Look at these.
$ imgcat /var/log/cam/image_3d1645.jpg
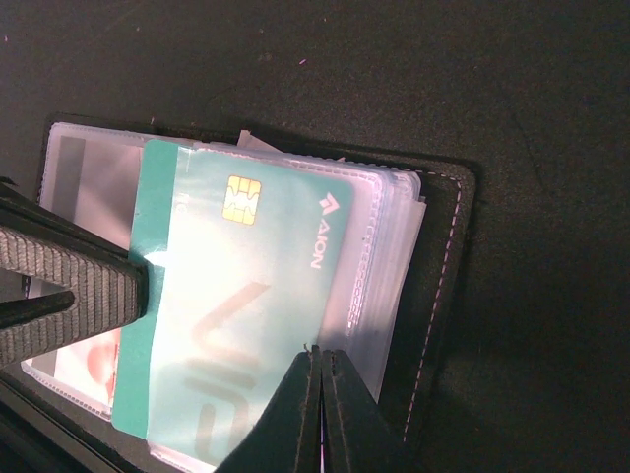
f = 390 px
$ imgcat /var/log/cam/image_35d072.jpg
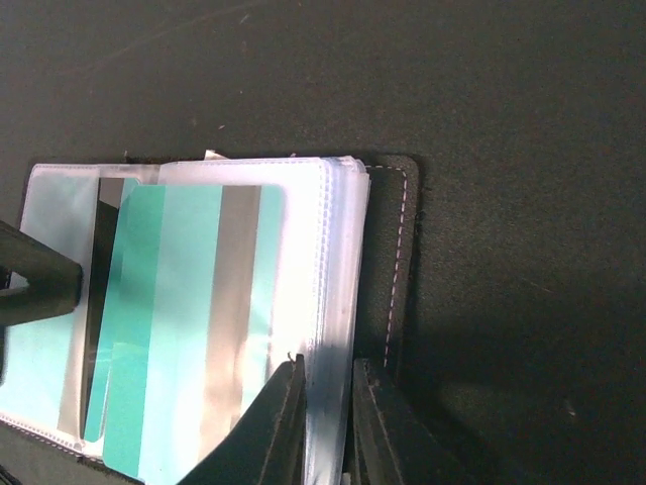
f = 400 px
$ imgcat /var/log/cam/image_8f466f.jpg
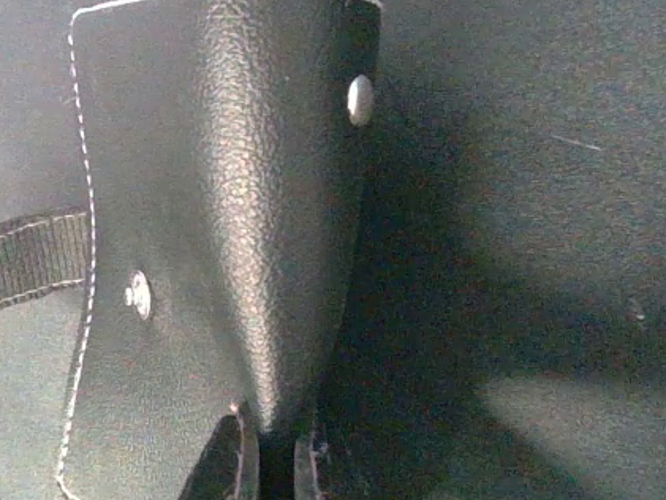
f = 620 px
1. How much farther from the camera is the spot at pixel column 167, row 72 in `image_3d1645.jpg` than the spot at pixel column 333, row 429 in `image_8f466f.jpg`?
1.8 in.
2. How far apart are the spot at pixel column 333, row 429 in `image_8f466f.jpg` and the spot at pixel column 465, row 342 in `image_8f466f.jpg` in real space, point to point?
1.4 in.
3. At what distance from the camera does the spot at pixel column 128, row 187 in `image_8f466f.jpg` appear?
4.1 in.
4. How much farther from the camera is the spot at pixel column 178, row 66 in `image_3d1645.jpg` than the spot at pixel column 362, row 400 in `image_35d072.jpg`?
2.1 in.
